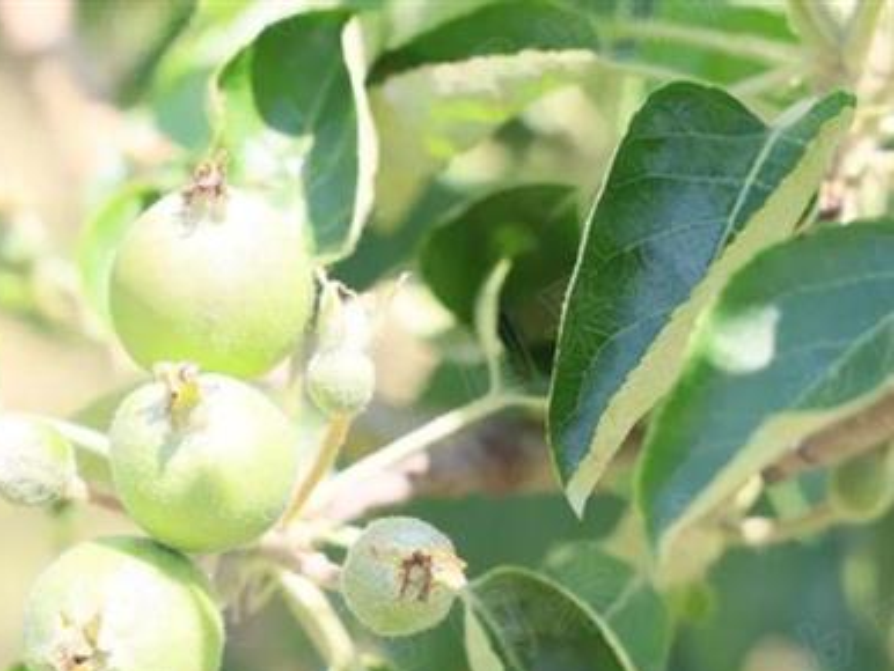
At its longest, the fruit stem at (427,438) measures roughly 3cm.
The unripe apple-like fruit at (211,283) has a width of 2cm.
